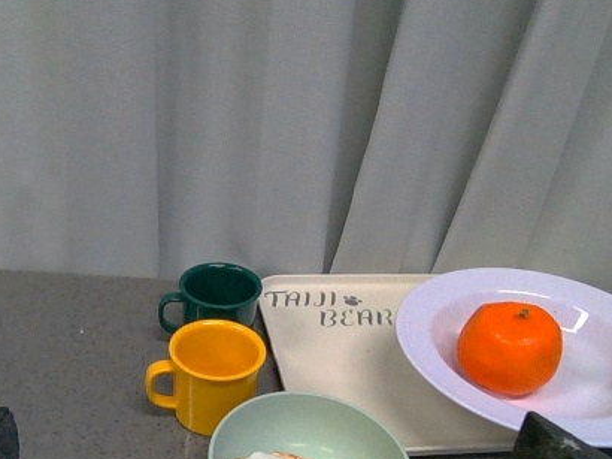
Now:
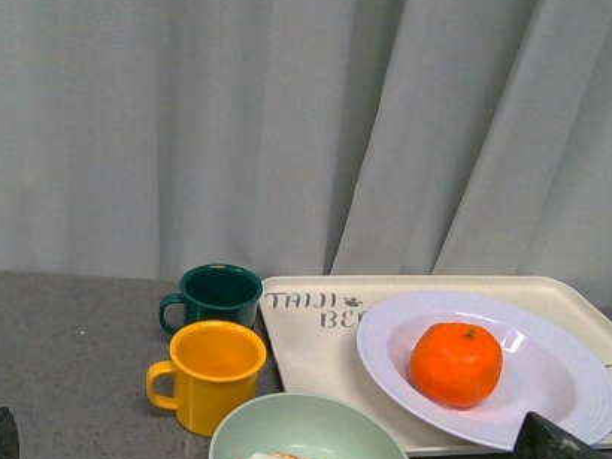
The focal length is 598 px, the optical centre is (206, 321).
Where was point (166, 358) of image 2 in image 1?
[165, 357]
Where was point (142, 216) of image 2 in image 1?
[141, 214]
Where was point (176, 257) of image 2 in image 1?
[176, 256]
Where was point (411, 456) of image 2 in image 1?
[411, 455]
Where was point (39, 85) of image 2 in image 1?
[38, 83]
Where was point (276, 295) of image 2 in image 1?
[276, 293]
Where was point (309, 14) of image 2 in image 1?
[309, 11]
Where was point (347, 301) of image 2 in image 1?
[346, 299]
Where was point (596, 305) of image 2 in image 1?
hidden
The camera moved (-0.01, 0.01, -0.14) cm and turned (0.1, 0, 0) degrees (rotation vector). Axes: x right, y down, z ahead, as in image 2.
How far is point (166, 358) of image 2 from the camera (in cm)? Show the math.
Same point in image 1: (165, 357)
Lens distortion: small
Corrected for the turn = (165, 357) rotated by (-0.1, 0, 0) degrees = (165, 358)
Disparity in x = 165 − 166 = -1 px, too small to triangulate
Depth ≈ 57.7 cm
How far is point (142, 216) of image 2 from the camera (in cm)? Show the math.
Same point in image 1: (141, 214)
Lens distortion: small
Corrected for the turn = (141, 214) rotated by (-0.1, 0, 0) degrees = (141, 215)
Disparity in x = 141 − 142 = -1 px, too small to triangulate
Depth ≈ 65.2 cm
